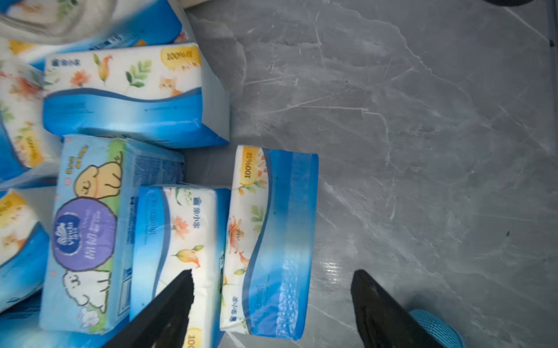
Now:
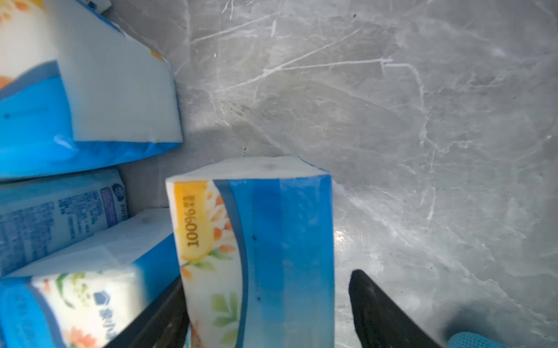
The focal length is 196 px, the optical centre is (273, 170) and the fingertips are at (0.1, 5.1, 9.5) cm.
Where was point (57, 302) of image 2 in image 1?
[173, 200]
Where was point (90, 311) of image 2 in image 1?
[189, 207]
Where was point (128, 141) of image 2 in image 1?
[213, 131]
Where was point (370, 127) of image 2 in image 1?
[353, 149]
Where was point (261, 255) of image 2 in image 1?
[279, 188]
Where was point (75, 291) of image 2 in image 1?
[184, 195]
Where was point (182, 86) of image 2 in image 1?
[234, 108]
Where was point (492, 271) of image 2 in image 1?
[437, 265]
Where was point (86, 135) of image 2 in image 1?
[204, 121]
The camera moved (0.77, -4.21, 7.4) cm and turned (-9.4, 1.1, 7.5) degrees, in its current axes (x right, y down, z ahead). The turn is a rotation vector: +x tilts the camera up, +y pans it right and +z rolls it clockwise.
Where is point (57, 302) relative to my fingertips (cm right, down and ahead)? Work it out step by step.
Match in image 1: (173, 200)
Lens distortion: small
With the camera's turn undone = (173, 200) rotated by (9.4, -1.1, -7.5) degrees = (173, 181)
Shift in y = 181 − 302 = -121 px
Pixels from centre = 181 − 170 = 11 px
Depth = (focal length × move down − pixels from centre × move ahead) ÷ shift = (196 × (-4.21) − 11 × 7.4) ÷ (-121) = (-825.16 − 81.4) ÷ (-121) = -906.56 ÷ (-121) = 7.5 cm
Right of the camera ≈ -8.3 cm
Down from the camera ≈ 4.7 cm
Offset = (right, down, depth) − fingertips = (-8.3, 4.7, 7.5) − (0.1, 5.1, 9.5) = (-8.4, -0.4, -2.0) cm
Is that point where the fingertips would close? no
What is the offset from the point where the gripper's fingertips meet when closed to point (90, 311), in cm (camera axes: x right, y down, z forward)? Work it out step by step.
Match in image 1: (189, 207)
Lens distortion: small
With the camera's turn undone = (189, 207) rotated by (9.4, -1.1, -7.5) degrees = (190, 185)
Shift in y = 185 − 311 = -126 px
Pixels from centre = 185 − 170 = 15 px
Depth = (focal length × move down − pixels from centre × move ahead) ÷ shift = (196 × (-4.21) − 15 × 7.4) ÷ (-126) = (-825.16 − 111) ÷ (-126) = -936.16 ÷ (-126) = 7.4 cm
Right of the camera ≈ -7.0 cm
Down from the camera ≈ 5.0 cm
Offset = (right, down, depth) − fingertips = (-7.0, 5.0, 7.4) − (0.1, 5.1, 9.5) = (-7.1, -0.1, -2.1) cm
Is that point where the fingertips would close? no
